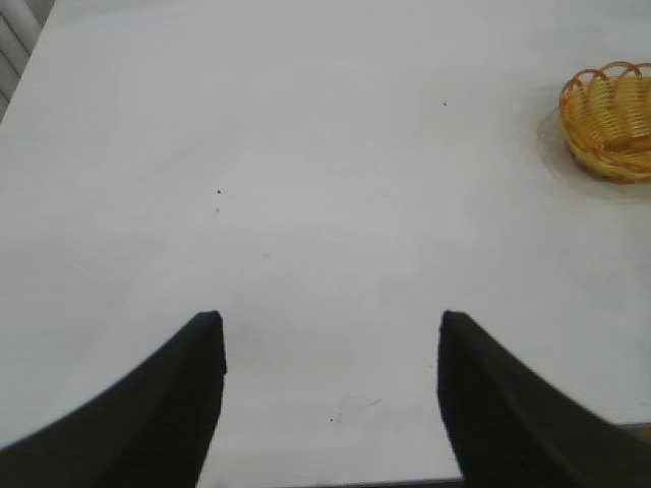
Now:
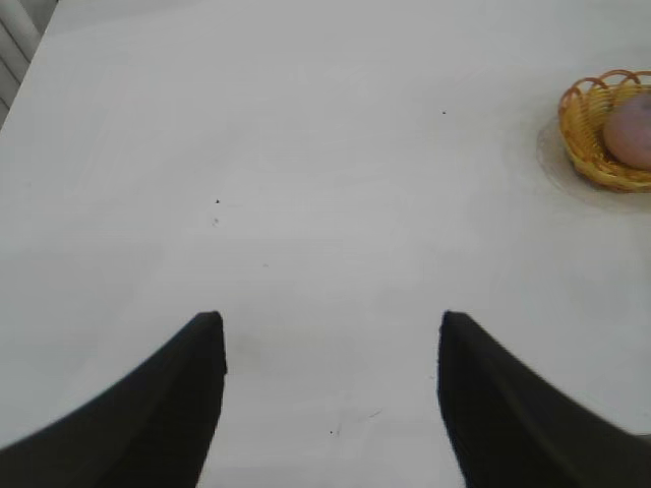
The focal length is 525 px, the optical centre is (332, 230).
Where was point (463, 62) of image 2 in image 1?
[463, 54]
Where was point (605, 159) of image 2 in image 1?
[606, 149]
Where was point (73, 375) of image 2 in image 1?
[74, 365]
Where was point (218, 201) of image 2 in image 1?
[219, 191]
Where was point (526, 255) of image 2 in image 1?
[526, 246]
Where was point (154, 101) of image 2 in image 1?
[154, 93]
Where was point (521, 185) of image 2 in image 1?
[521, 177]
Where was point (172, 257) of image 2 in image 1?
[172, 248]
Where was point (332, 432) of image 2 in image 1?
[331, 421]
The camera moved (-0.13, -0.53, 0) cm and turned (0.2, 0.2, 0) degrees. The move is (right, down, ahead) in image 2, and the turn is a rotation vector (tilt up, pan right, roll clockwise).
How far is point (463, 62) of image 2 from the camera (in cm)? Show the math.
Same point in image 1: (463, 54)
Lens distortion: small
Without the rotation = (463, 54) rotated by (-0.2, -0.2, 0) degrees = (461, 56)
Disparity in y = 56 - 62 = -6 px, too small to triangulate
Depth ≈ 52.1 cm
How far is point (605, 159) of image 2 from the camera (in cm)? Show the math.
Same point in image 1: (606, 149)
Lens distortion: small
Without the rotation = (606, 149) rotated by (-0.2, -0.2, 0) degrees = (604, 151)
Disparity in y = 151 - 159 = -8 px, too small to triangulate
Depth ≈ 42.8 cm
